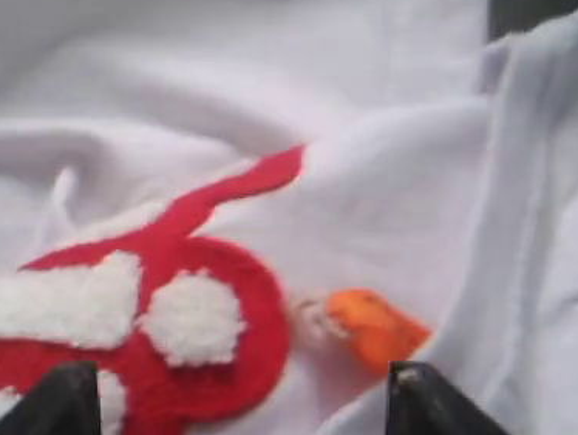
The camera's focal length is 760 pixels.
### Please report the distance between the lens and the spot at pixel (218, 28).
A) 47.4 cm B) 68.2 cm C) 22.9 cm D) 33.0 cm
C)

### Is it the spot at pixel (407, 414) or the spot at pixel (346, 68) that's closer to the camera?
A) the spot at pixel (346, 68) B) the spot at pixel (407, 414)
B)

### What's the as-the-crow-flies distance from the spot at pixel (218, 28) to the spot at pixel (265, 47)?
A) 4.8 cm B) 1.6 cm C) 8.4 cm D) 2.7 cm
B)

